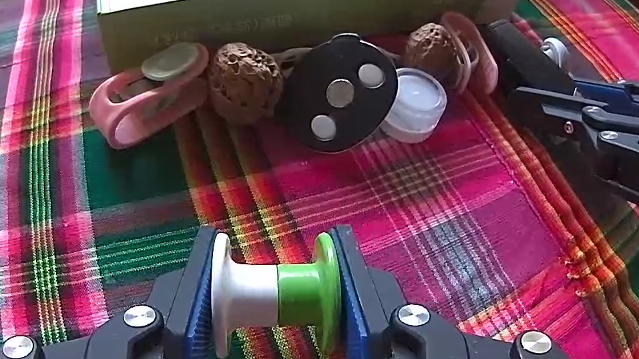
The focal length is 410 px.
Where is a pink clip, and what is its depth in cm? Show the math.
Position in the image: (131, 120)
Endpoints: (95, 124), (205, 69)
Apparent size = √((205 − 95)² + (124 − 69)²) = 123 px
True size ≈ 4.5 cm
Depth = focal length × true size / apparent size = 410 × 4.5 / 123 = 15.0 cm
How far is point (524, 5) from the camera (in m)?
0.25
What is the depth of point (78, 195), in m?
0.14
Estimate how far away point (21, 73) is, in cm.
17.2
